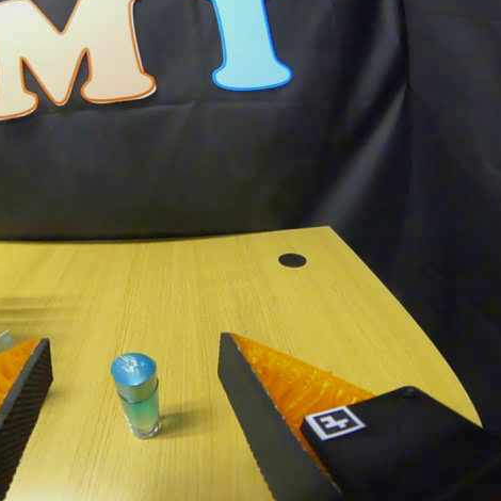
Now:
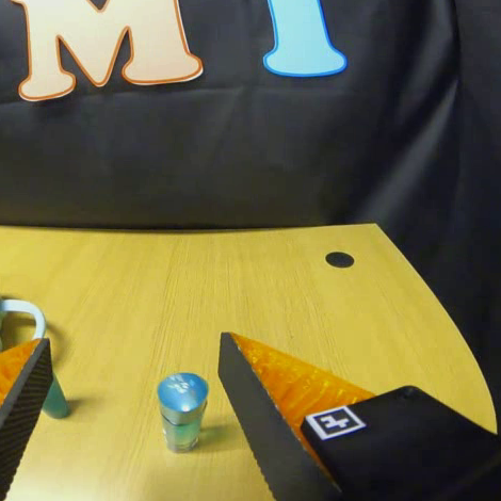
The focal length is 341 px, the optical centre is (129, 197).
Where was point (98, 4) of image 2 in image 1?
[59, 27]
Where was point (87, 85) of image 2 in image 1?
[49, 104]
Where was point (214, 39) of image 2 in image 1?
[168, 57]
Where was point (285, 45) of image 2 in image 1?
[232, 61]
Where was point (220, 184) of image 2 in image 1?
[175, 195]
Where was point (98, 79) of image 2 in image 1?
[59, 98]
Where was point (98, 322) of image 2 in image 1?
[64, 324]
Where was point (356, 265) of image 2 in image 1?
[309, 265]
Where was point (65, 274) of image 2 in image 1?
[32, 282]
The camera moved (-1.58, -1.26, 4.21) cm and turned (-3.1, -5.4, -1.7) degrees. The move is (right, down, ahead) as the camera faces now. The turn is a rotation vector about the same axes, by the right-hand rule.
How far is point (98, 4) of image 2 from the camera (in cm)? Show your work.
Same point in image 1: (59, 27)
Lens distortion: too large to triangulate
Estimated depth ~ 56.4 cm
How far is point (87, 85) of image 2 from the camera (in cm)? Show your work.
Same point in image 1: (49, 104)
Lens distortion: too large to triangulate
Estimated depth ~ 62.5 cm
